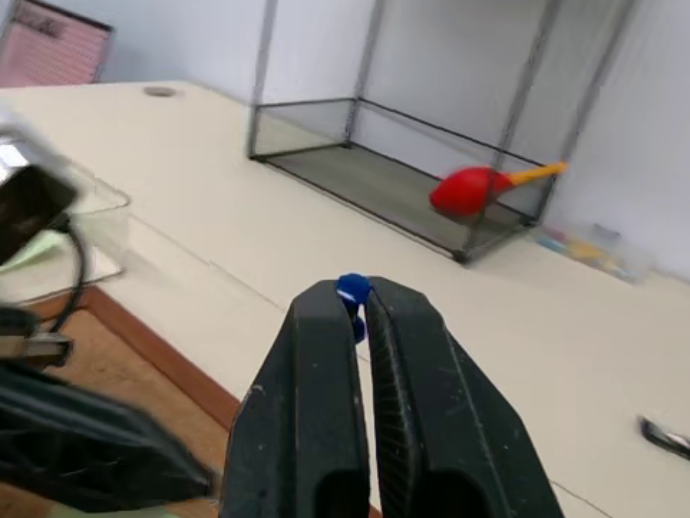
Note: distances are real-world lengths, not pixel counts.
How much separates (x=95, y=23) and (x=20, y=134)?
91.8 cm

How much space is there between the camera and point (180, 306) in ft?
1.20

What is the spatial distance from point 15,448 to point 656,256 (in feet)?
2.04

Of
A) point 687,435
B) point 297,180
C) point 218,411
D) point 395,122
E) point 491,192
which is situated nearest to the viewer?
point 218,411

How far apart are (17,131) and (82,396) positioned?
8.1 centimetres

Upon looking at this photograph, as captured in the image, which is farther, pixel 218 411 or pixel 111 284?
pixel 111 284

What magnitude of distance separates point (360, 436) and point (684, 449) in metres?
0.36

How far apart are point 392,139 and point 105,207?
44.5cm

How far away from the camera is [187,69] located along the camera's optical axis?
91.9 centimetres

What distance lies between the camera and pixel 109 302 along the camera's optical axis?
0.34 meters

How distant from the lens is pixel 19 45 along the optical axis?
3.440ft

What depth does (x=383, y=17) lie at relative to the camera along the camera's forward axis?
708mm

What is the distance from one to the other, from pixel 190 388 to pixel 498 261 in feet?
1.13

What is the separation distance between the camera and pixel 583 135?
611mm

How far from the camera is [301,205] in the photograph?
0.55 m

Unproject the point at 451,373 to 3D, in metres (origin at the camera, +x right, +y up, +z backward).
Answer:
(0.013, -0.014, -0.072)

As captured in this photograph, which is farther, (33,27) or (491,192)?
(33,27)

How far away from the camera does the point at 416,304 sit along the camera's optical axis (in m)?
0.09

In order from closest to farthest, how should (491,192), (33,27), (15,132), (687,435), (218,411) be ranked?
(15,132), (218,411), (687,435), (491,192), (33,27)

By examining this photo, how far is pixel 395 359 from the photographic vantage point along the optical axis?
74 mm

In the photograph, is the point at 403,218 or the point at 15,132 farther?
the point at 403,218

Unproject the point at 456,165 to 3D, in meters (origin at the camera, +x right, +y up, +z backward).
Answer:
(0.134, 0.112, -0.689)

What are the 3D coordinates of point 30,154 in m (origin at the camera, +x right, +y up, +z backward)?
(-0.093, 0.031, -0.156)
